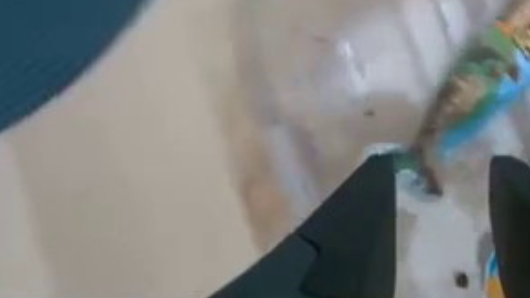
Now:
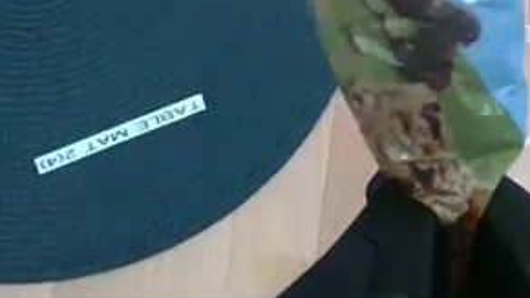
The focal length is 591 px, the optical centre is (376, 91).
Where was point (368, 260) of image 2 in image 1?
on the gripper
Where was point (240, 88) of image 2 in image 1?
out of view
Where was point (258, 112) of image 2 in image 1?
out of view
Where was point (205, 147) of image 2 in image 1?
out of view
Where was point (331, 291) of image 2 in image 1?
on the gripper
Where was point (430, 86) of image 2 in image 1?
moved
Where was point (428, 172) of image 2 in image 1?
moved
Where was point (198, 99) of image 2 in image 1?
out of view
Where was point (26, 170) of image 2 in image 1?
out of view
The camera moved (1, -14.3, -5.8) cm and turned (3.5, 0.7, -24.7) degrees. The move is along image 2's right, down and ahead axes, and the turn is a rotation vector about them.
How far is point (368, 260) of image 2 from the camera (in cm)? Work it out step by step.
Same point in image 1: it moves with the camera, so can't triangulate
Estimated depth: about 6.7 cm
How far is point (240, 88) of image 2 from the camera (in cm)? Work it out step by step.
Same point in image 1: out of view, so can't triangulate
Estimated depth: about 33.4 cm
